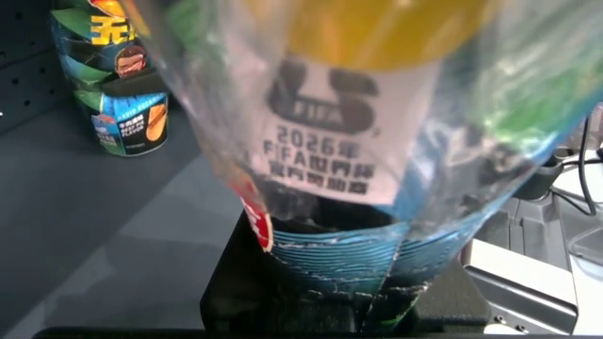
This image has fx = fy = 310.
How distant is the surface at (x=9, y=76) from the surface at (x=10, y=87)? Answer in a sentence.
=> That's roughly 0.010 metres.
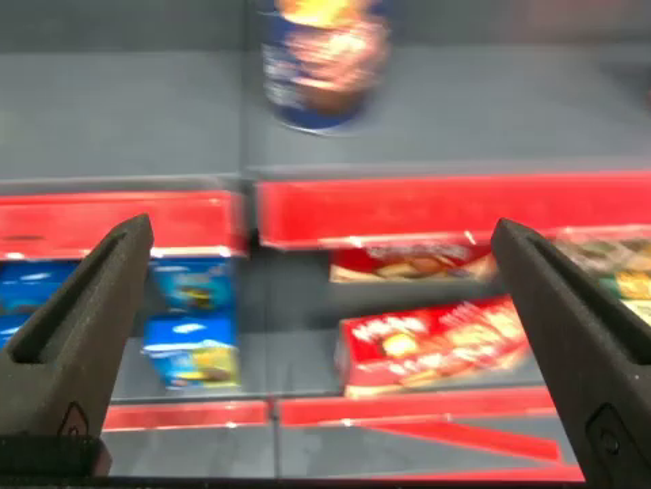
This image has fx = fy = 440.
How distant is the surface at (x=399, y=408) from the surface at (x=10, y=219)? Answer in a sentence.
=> That's roughly 0.485 metres.
